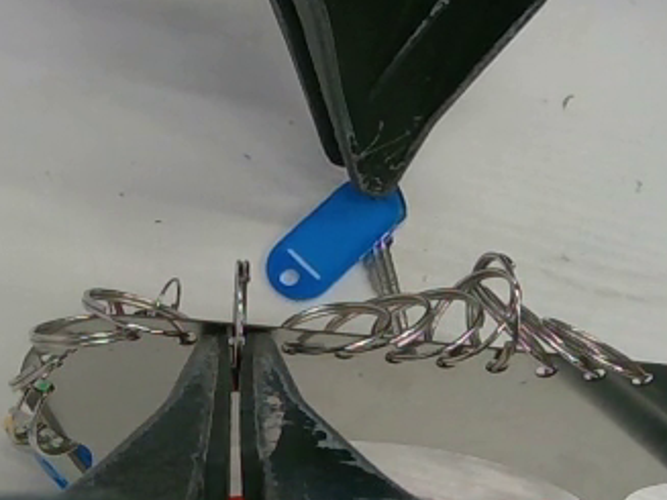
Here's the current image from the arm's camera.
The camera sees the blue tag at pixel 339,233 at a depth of 10 in.
